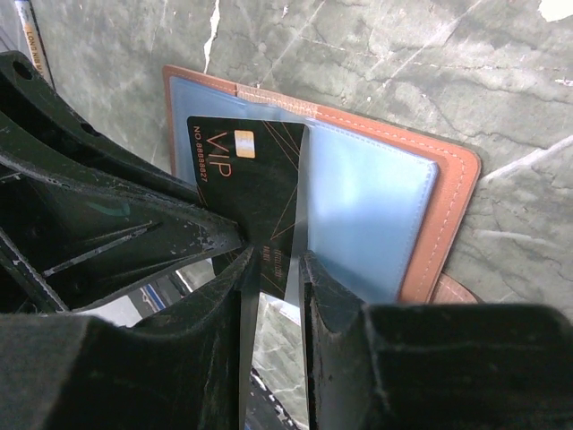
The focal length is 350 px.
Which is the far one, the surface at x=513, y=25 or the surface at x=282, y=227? Looks like the surface at x=282, y=227.
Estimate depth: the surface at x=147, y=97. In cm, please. Looks like 21.7 cm.
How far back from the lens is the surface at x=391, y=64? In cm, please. 10.7 cm from the camera.
